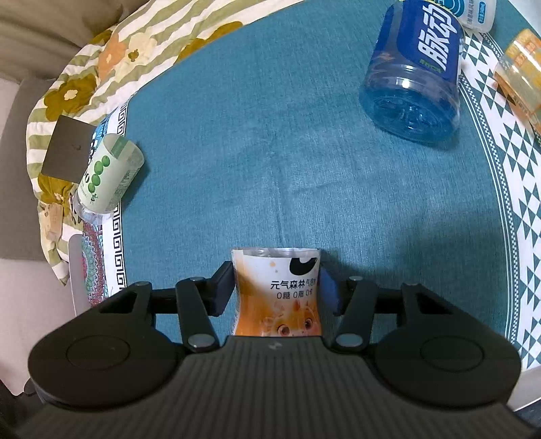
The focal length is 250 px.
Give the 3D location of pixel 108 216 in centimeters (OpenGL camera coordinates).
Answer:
(-24.1, -1.1, -31.0)

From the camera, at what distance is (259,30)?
228 mm

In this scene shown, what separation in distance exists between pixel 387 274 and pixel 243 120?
0.176 m

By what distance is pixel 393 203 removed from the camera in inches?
6.27

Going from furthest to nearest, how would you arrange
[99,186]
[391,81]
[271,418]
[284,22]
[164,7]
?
1. [164,7]
2. [99,186]
3. [284,22]
4. [391,81]
5. [271,418]

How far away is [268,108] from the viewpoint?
21.0 cm

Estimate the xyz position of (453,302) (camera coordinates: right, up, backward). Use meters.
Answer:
(0.123, -0.064, -0.131)

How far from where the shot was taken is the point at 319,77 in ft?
0.628

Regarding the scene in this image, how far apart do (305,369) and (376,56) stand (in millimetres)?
159

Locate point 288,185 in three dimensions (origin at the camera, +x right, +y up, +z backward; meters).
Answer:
(0.012, 0.019, -0.194)

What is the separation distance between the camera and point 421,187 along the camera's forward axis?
5.95 inches

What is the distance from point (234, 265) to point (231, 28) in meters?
0.616

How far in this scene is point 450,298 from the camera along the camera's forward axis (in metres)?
0.133

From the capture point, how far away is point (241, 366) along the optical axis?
4.8cm

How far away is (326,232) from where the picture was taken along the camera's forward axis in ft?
0.584

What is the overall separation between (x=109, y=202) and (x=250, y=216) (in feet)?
0.624

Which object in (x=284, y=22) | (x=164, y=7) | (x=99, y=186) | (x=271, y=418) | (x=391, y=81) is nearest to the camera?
(x=271, y=418)

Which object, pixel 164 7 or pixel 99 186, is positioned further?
pixel 164 7

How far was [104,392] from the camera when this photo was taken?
0.032m

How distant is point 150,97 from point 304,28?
0.737 feet

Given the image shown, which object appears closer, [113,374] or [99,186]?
[113,374]

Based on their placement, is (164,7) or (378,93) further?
(164,7)

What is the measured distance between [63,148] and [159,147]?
0.610m
